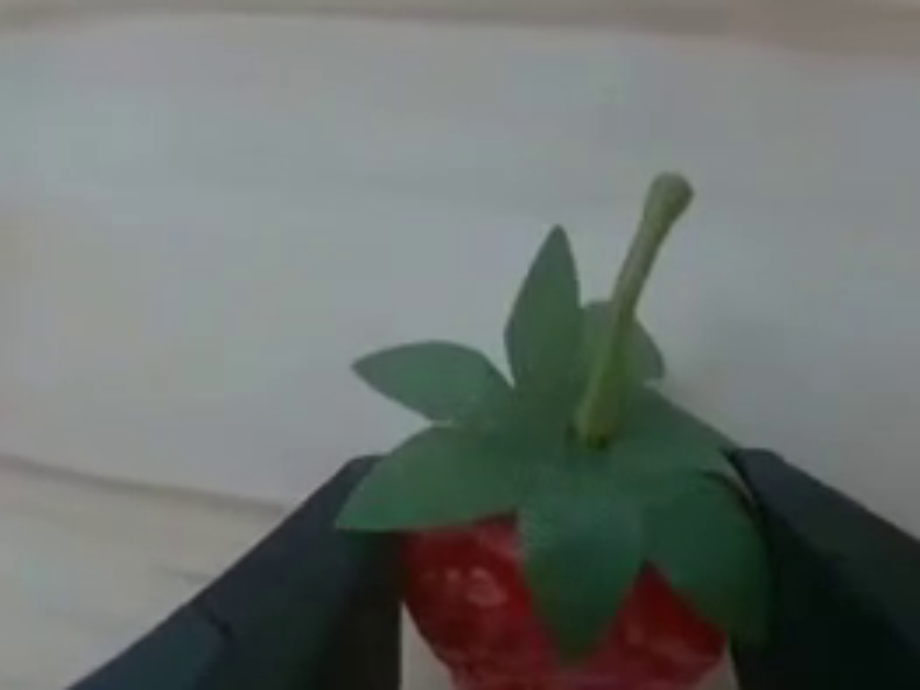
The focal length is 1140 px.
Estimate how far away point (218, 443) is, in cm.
13.4
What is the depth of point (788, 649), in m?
0.086
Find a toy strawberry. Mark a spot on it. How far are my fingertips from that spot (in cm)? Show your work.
Where the fingertips would meet: pixel (564, 496), depth ≈ 10.9 cm
Toy strawberry: pixel (582, 558), depth ≈ 9.0 cm
Forward = object depth − fingertip depth = 9.0 − 10.9 = -1.9 cm
Right of the fingertips ≈ 0.0 cm
Down from the fingertips ≈ 0.2 cm
Total distance = √(forward² + right² + down²) = √((-1.9)² + 0.0² + 0.2²) = 1.9 cm
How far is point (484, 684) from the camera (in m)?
0.100
